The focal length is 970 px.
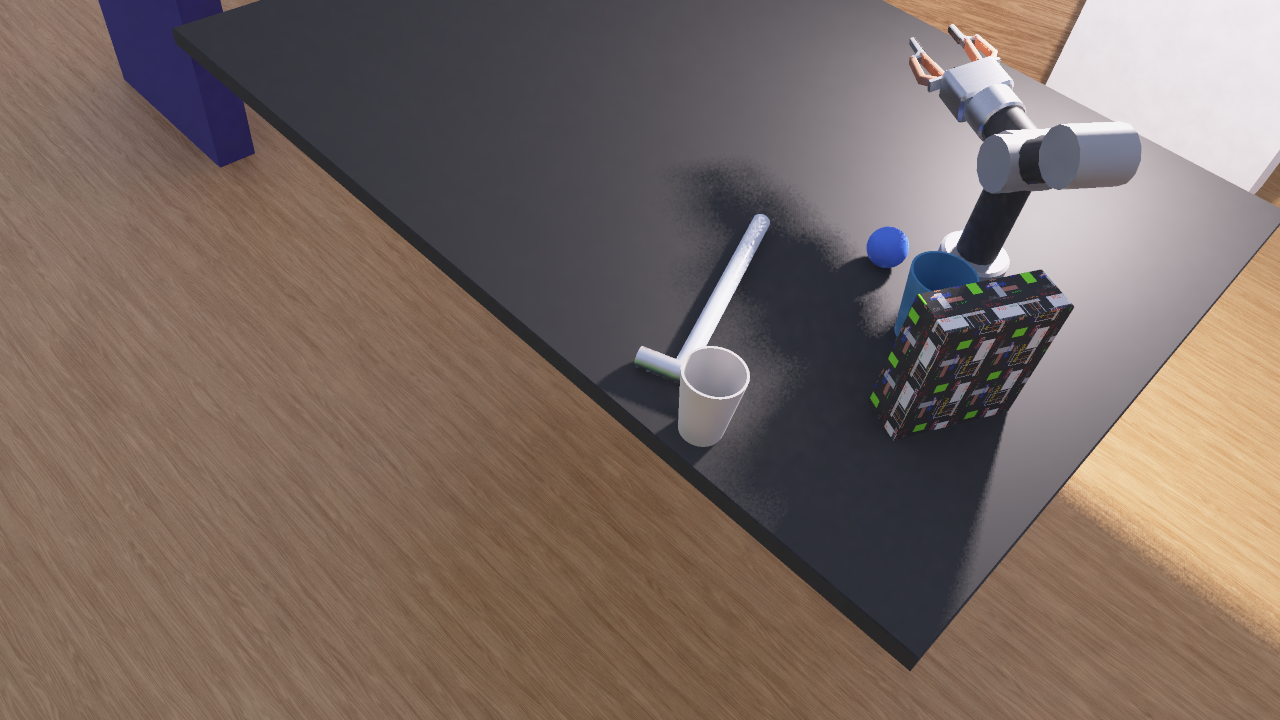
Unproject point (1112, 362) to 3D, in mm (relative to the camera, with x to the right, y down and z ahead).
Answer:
(619, 3, 1266)

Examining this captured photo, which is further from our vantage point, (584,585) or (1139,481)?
(1139,481)

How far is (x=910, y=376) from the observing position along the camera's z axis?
107.7 cm

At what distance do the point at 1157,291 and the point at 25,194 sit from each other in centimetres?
262.1

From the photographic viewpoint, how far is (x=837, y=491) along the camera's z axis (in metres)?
1.080

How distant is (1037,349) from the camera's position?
3.589ft

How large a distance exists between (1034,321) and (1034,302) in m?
0.021

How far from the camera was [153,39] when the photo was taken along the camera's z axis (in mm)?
2536

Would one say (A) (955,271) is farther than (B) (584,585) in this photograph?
No

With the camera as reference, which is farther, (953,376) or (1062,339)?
(1062,339)

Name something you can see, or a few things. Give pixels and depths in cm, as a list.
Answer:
- hammer [711, 309]: 121.2 cm
- cup [714, 380]: 109.6 cm

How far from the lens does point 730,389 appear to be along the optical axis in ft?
3.567

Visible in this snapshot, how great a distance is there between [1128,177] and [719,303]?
48.7cm

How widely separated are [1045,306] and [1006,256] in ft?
1.003

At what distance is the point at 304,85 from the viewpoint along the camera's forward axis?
1.469 metres

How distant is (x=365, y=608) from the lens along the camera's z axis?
6.136ft

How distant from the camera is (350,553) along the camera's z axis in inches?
76.53

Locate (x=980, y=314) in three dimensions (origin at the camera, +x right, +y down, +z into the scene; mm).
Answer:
(361, -48, 1024)
